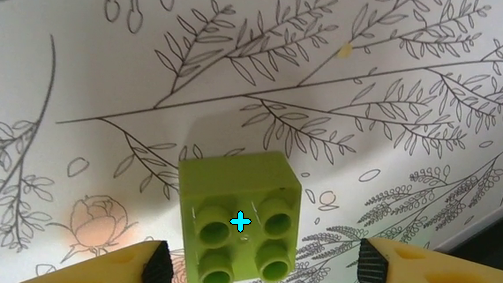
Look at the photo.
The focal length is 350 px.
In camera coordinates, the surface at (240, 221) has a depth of 9 cm.
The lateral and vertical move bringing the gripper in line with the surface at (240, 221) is 1 cm left and 1 cm up.
